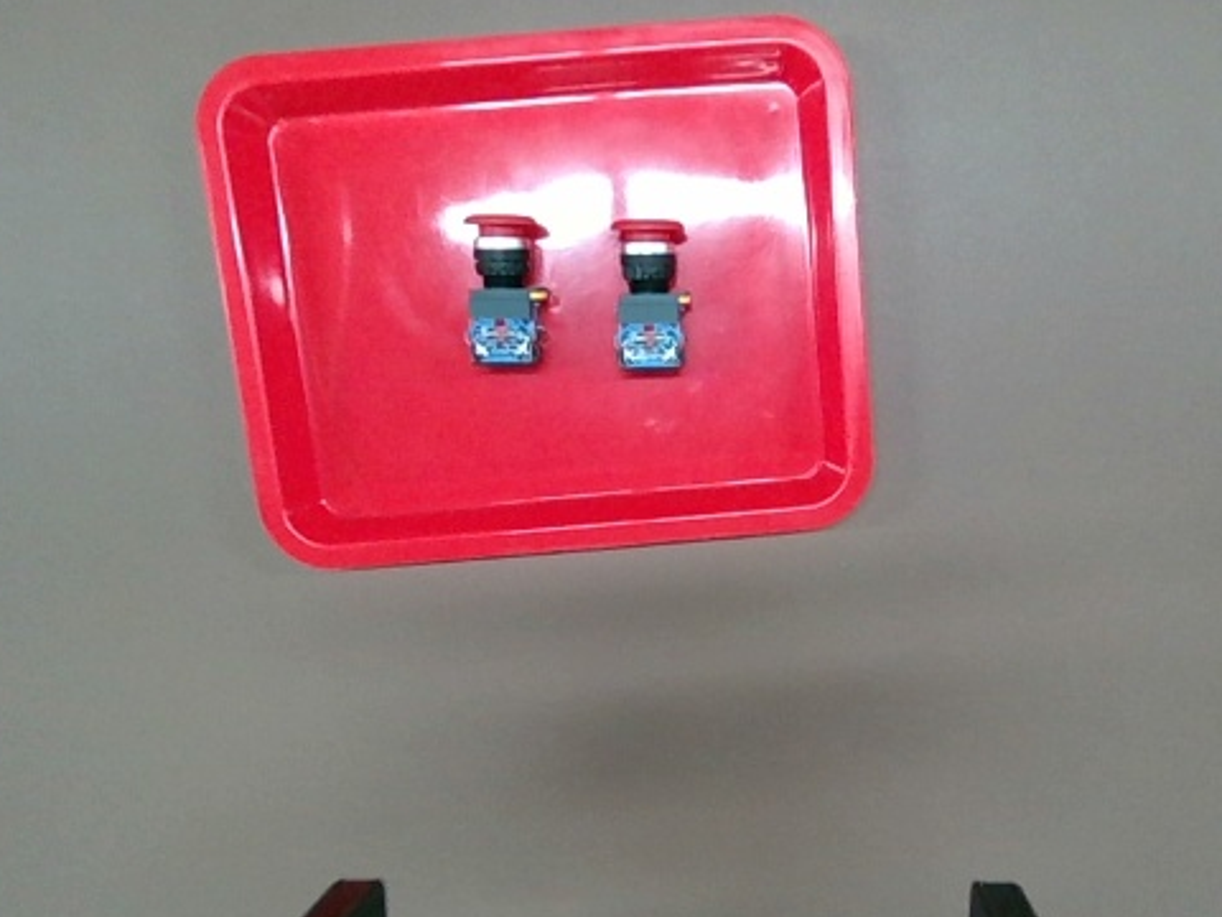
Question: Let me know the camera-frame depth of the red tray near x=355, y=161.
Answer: 0.526 m

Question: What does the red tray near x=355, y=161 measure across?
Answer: 0.329 m

